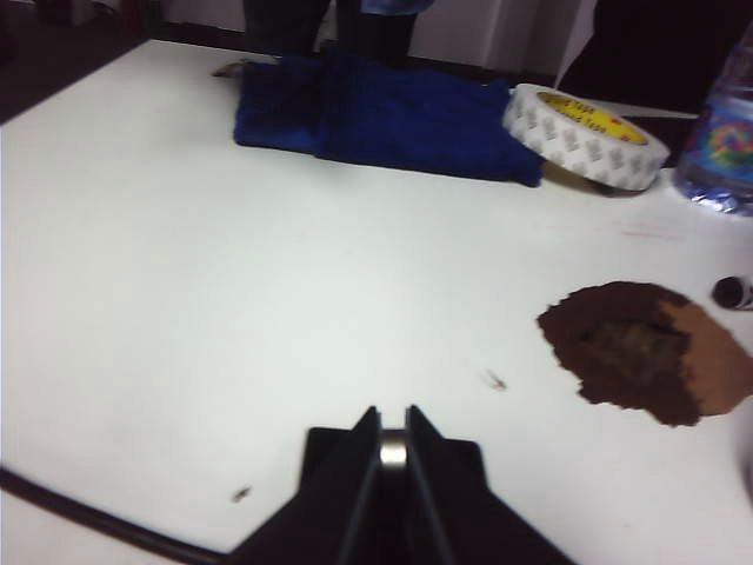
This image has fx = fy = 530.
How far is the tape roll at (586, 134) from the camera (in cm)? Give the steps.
Real size ≈ 11.4 cm
Opposite edges: (509, 103), (659, 174)
Size in pixels = sqrt((659 - 509)^2 + (174 - 103)^2) = 166 px
Distance = focal length * real size / size in pixels = 530 * 11.4 / 166 = 36.4 cm
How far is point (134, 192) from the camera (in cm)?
29.1
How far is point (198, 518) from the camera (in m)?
0.154
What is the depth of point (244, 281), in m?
0.241
